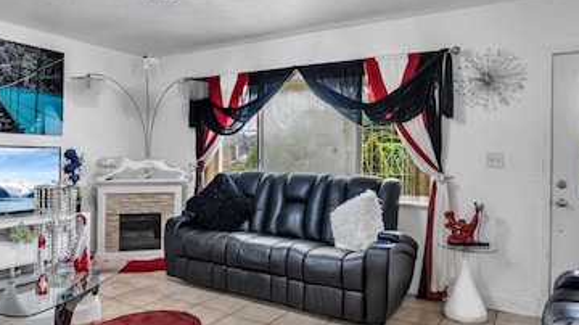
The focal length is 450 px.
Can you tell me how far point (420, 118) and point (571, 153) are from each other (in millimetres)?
1114

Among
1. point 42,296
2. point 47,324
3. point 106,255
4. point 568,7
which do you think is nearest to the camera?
point 42,296

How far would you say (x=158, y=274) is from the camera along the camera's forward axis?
4447 millimetres

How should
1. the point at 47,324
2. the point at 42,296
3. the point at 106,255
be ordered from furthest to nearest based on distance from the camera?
the point at 106,255
the point at 47,324
the point at 42,296

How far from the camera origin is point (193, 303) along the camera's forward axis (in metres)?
3.67

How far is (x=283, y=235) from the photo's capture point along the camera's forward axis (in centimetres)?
415

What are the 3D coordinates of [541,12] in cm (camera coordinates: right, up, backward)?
(196, 120, -376)

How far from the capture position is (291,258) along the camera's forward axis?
3.56 meters

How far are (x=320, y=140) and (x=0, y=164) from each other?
311cm

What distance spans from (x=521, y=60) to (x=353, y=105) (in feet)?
4.64

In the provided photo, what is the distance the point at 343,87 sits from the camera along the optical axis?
4511 mm

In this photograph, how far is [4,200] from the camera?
3827 mm

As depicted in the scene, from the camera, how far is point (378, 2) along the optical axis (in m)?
3.81

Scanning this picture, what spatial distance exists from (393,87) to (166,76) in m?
2.95

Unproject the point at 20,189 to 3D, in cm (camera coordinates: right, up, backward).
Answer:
(-253, -25, -395)

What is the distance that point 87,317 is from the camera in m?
3.13

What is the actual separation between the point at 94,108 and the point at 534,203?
4.47 metres

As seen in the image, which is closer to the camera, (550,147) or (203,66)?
(550,147)

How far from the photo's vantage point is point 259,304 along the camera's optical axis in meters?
3.73

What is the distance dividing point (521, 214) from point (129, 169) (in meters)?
3.80

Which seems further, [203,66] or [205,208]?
[203,66]

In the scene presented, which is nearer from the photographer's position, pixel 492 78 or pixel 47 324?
pixel 47 324

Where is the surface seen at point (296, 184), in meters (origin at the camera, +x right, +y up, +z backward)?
(0.04, -0.19, -4.31)
